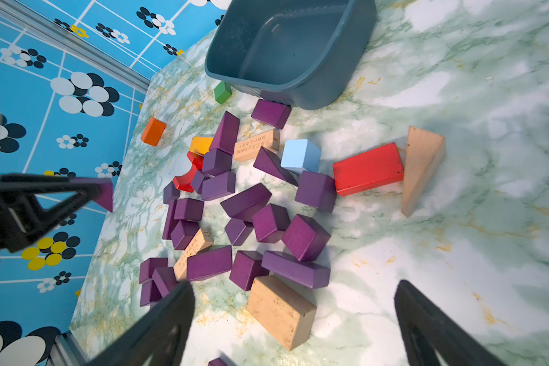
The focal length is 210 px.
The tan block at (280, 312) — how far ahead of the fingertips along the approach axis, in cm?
5.1 cm
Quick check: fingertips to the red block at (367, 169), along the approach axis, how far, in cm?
11.2 cm
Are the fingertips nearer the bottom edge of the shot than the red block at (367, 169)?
yes
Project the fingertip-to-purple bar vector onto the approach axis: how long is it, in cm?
6.9 cm
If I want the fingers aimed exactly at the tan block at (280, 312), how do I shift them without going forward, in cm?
left by 0.8 cm and down by 9.6 cm
